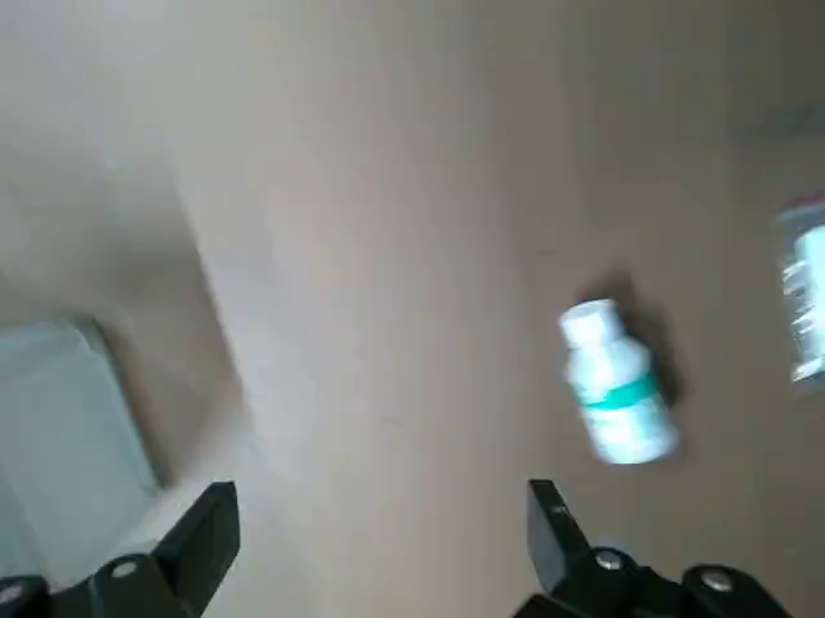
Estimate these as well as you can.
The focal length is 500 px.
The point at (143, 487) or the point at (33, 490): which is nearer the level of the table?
The point at (143, 487)

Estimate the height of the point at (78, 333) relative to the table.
2.2 cm

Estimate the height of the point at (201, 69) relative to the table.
0.0 cm

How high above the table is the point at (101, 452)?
4.1 cm

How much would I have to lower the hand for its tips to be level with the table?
19.6 cm

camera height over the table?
33.0 cm

